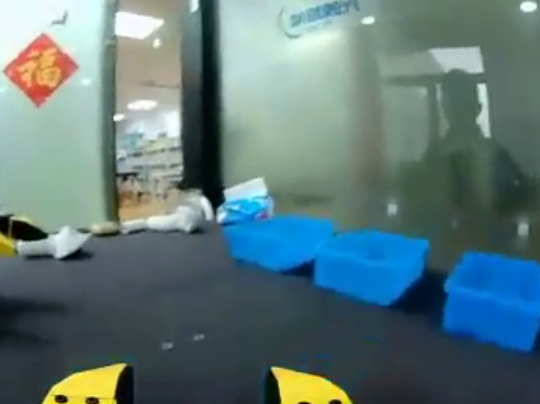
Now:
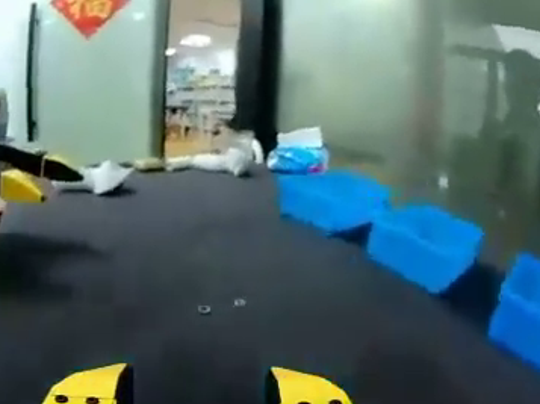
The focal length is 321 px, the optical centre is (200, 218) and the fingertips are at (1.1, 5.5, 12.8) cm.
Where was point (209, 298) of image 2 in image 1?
[171, 336]
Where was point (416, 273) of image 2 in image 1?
[365, 291]
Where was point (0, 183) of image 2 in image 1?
out of view
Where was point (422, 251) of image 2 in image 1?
[371, 271]
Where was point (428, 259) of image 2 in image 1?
[377, 276]
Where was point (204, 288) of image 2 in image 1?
[167, 328]
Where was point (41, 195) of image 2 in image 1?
[14, 248]
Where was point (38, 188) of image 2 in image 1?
[11, 242]
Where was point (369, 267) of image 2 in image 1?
[319, 293]
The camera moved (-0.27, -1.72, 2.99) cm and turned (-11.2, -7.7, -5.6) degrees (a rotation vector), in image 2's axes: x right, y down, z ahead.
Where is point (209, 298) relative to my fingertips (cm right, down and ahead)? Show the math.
Match in image 1: (171, 336)
Lens distortion: too large to triangulate
Estimated depth ~ 26.7 cm
Right of the camera ~ 0.7 cm
Down from the camera ~ 6.8 cm
From the fingertips = (right, down, depth) - fingertips = (0.7, 6.8, 26.7) - (1.1, 5.5, 12.8) = (-0.4, 1.3, 13.9) cm
Would the fingertips close on that exact spot? no
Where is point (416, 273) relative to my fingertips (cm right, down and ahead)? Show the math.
Match in image 1: (365, 291)
Lens distortion: too large to triangulate
Estimated depth ~ 28.4 cm
Right of the camera ~ 23.1 cm
Down from the camera ~ 5.8 cm
From the fingertips = (right, down, depth) - fingertips = (23.1, 5.8, 28.4) - (1.1, 5.5, 12.8) = (22.0, 0.3, 15.6) cm
Would the fingertips close on that exact spot? no
